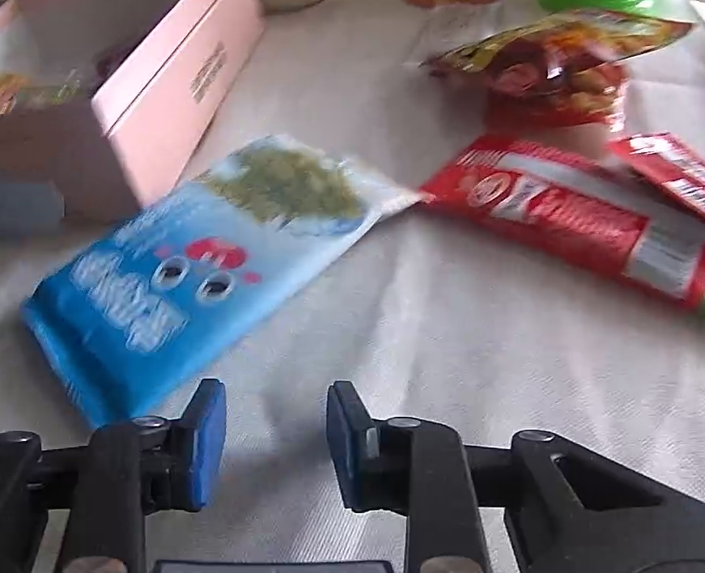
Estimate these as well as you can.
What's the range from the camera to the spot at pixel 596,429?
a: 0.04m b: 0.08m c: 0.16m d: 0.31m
c
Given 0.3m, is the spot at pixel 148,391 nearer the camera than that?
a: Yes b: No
a
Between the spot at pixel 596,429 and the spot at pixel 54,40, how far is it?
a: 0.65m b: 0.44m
b
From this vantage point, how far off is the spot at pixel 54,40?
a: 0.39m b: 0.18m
a
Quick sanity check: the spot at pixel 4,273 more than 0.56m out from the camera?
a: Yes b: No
b
